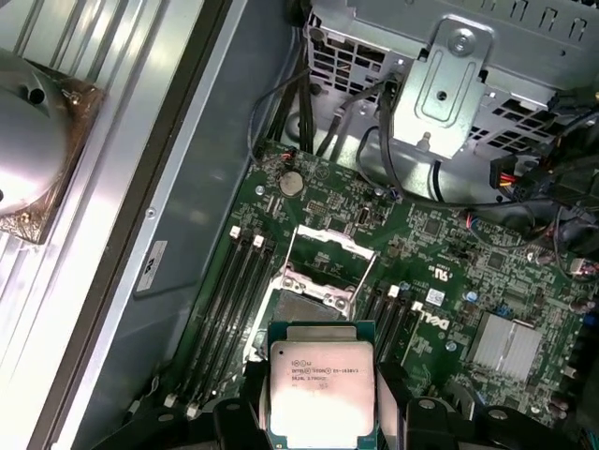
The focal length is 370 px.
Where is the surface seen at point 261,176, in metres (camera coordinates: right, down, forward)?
(-0.033, -0.046, 0.318)

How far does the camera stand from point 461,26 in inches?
9.12

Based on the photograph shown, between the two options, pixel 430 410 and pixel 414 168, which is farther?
pixel 414 168

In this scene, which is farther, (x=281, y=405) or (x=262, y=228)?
(x=262, y=228)

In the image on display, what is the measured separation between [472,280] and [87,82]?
39.0 centimetres

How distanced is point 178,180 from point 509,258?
0.882 feet

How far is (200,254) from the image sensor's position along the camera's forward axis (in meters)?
0.288

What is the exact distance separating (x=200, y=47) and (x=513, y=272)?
0.285 m

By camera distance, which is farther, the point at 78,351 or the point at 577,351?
the point at 577,351

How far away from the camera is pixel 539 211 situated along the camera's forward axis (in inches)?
11.81

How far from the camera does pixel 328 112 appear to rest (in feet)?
1.100

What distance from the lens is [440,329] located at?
30.4 centimetres

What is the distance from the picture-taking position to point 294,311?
1.011 ft

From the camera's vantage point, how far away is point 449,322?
0.997 feet

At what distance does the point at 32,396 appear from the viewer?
344 millimetres

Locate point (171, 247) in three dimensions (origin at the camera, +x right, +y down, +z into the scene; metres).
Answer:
(-0.078, 0.010, 0.224)

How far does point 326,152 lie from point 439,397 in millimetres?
219

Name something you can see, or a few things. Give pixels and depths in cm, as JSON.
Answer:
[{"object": "cpu", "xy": [323, 388], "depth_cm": 14.6}]
